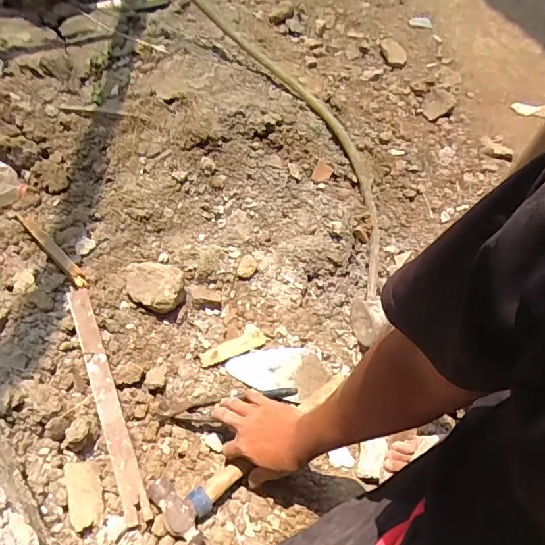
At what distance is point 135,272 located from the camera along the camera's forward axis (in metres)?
0.822

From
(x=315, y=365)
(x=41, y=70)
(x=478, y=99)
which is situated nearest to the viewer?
(x=315, y=365)

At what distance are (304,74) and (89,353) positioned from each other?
2.808 feet

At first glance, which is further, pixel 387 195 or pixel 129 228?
pixel 387 195

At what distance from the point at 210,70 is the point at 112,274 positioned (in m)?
0.539

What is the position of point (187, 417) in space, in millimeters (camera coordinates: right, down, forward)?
(-129, 220, 720)

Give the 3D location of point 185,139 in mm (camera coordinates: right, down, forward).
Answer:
(-176, -271, 963)

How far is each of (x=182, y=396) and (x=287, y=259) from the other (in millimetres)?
334

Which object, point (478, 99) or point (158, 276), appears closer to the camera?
point (158, 276)

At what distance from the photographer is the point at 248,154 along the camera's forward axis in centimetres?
98.0

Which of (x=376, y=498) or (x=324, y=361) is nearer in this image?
(x=376, y=498)

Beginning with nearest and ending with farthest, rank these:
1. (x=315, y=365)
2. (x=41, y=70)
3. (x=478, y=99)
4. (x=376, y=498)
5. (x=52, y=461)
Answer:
(x=376, y=498) → (x=52, y=461) → (x=315, y=365) → (x=41, y=70) → (x=478, y=99)

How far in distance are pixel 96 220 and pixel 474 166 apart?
827mm

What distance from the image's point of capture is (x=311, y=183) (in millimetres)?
1002

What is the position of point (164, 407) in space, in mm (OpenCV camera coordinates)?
(-166, 209, 731)

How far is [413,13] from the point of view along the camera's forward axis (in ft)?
4.534

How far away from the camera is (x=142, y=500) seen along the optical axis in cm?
62.8

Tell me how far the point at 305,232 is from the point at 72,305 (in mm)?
458

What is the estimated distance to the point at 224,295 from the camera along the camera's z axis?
0.898 m

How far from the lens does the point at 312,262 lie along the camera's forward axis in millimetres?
940

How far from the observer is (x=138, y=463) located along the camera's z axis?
2.176 feet

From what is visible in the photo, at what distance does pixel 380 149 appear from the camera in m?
1.081

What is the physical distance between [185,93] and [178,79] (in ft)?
0.135
